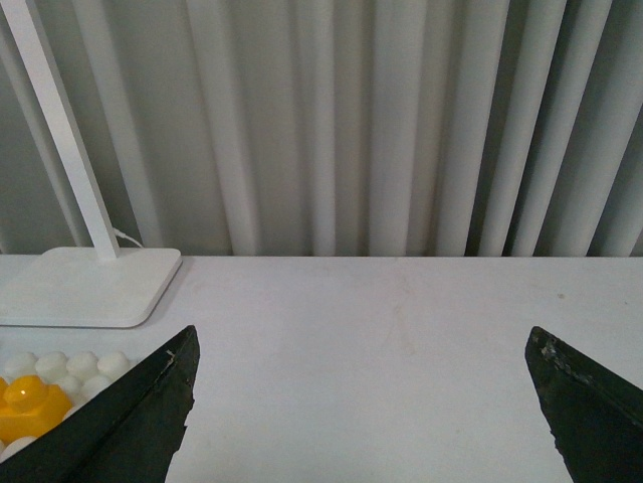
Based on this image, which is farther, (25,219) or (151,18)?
(25,219)

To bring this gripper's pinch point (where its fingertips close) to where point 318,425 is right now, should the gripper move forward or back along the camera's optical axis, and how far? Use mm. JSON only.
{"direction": "forward", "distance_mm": 251}

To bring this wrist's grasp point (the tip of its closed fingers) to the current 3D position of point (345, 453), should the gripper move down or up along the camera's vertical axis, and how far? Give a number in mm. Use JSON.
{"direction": "down", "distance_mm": 147}

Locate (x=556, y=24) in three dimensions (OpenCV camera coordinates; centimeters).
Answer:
(26.5, -25.1, 44.9)

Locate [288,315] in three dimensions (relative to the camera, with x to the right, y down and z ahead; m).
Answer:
(-0.040, 0.083, 0.484)

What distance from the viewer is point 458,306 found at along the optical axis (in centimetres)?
49.5

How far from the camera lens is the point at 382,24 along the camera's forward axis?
1.534ft

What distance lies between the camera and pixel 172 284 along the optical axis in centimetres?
54.7

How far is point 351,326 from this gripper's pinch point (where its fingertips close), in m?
0.372

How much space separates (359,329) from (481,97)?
0.321m

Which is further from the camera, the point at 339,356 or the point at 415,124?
the point at 415,124

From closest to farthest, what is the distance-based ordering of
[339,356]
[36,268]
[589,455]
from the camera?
[589,455] < [339,356] < [36,268]

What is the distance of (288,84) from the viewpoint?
0.532 meters

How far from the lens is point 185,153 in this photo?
23.14 inches

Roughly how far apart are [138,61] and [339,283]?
39.6 cm

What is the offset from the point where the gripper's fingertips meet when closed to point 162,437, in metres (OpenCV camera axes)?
(-0.041, 0.017, -0.019)

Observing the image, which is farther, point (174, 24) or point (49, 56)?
point (174, 24)

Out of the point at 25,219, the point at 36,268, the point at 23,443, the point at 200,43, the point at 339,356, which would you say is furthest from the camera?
the point at 25,219

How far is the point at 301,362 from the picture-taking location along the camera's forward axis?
1.363 ft

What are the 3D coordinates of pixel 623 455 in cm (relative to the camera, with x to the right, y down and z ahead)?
(5.5, 3.8, 7.2)

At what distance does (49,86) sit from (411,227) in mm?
491

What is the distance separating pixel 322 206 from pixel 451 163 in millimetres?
191

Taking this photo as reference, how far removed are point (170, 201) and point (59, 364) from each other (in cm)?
31.1

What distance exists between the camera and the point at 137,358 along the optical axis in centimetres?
42.3

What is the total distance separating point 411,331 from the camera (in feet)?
1.490

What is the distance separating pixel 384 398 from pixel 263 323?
0.552 ft

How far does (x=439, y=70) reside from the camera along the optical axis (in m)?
0.504
